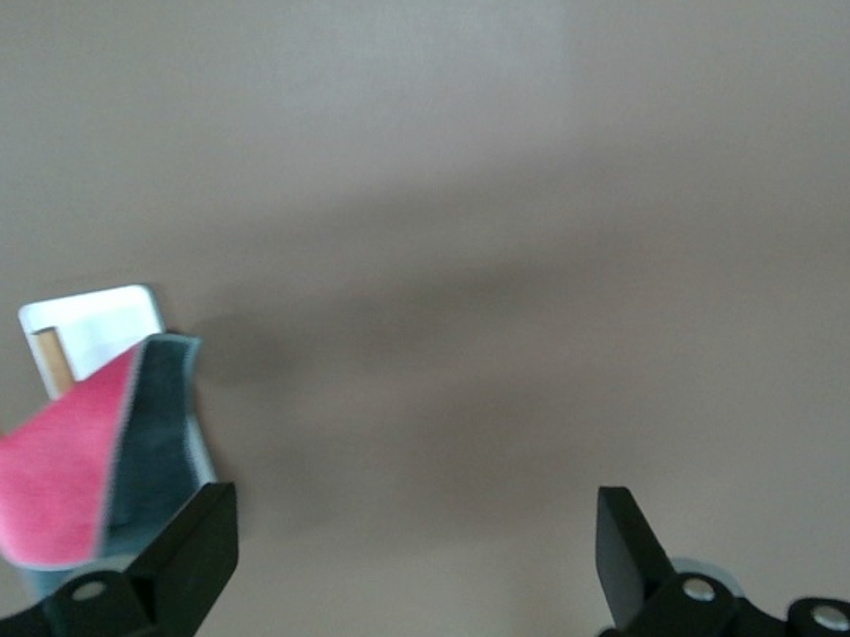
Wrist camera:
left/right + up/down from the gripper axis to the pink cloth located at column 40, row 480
Left by 0.281m, down by 0.108m
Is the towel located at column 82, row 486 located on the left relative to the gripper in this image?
Yes
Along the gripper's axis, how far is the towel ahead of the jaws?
Approximately 0.257m
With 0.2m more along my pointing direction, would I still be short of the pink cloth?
Yes
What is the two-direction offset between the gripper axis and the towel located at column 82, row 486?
Left by 0.259m, down by 0.118m
